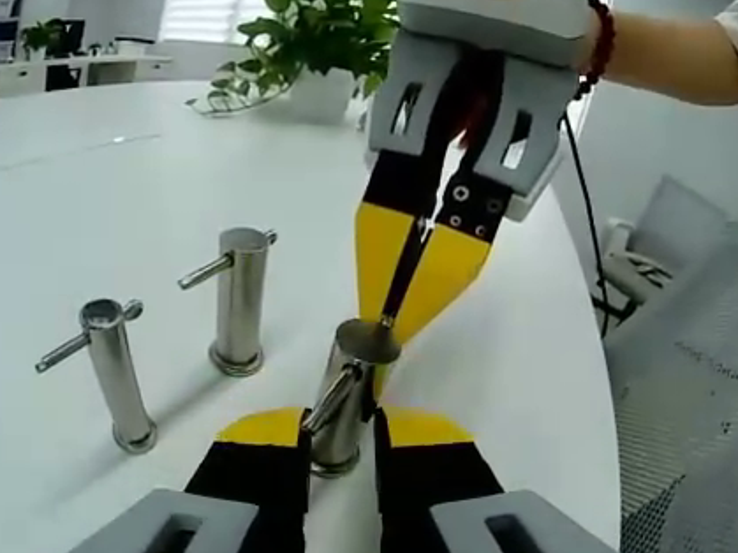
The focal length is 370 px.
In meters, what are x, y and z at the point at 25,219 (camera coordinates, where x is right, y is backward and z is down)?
(-0.257, -0.188, -0.037)

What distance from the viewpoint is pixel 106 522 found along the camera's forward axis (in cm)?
7.9

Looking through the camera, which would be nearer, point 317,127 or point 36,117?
point 36,117

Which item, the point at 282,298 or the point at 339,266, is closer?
the point at 282,298

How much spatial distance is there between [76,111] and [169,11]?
3.78m

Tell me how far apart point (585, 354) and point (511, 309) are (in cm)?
7.0

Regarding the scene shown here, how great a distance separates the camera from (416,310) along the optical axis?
120 mm

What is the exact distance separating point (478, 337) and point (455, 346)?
24 millimetres

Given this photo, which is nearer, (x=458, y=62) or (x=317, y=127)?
(x=458, y=62)

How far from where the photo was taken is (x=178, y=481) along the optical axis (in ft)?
0.34

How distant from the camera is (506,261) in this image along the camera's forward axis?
35.0 centimetres

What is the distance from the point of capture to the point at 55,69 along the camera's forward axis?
1.94 metres

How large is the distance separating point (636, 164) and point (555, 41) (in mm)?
2252

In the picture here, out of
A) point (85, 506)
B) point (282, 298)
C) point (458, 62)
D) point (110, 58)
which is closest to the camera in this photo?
point (85, 506)

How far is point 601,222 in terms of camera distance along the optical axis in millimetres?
1921

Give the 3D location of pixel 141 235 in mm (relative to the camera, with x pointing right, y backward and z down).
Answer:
(-157, -223, -26)

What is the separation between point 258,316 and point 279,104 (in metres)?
0.74

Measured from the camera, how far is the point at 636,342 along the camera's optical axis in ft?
0.78

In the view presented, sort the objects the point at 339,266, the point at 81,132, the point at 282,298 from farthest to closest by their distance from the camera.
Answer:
the point at 81,132, the point at 339,266, the point at 282,298

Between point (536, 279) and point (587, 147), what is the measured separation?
2.01 meters

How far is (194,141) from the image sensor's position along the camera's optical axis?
0.43 meters

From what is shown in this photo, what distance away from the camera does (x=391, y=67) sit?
133 mm

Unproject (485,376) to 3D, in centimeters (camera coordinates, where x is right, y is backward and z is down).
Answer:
(6.6, -19.9, 5.7)
